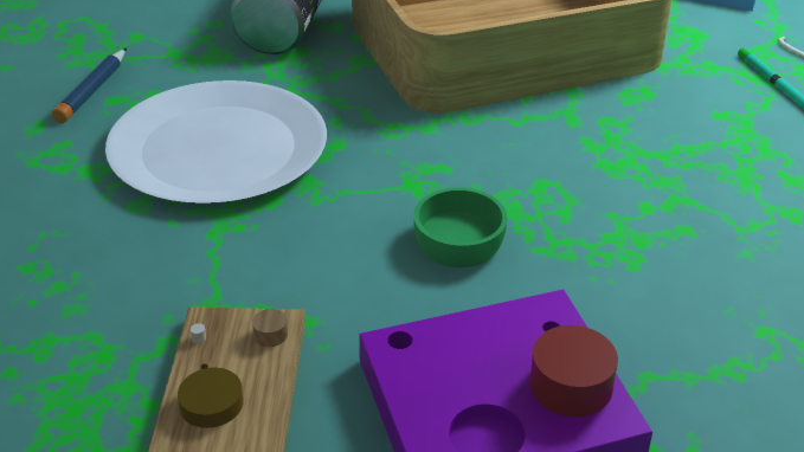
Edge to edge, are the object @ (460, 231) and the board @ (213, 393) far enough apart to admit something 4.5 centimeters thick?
yes
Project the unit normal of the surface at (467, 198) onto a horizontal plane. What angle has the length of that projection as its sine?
roughly 86°
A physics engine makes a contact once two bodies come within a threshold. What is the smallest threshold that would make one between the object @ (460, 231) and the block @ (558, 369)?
roughly 5.9 centimeters
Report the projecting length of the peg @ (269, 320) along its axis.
roughly 1.2 centimeters
